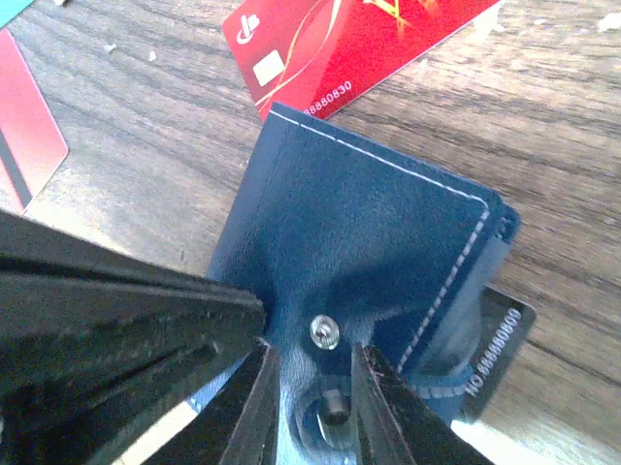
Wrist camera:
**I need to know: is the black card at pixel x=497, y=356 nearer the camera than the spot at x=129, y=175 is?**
Yes.

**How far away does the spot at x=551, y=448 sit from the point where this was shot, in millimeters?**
Somewhere near 98 millimeters.

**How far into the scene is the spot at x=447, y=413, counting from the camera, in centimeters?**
It's roughly 9.8 centimeters from the lens.

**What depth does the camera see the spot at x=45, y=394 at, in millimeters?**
Around 88 millimeters.

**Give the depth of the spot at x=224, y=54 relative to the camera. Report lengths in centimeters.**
Estimated at 13.8 centimeters.

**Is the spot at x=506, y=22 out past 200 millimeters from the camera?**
No.

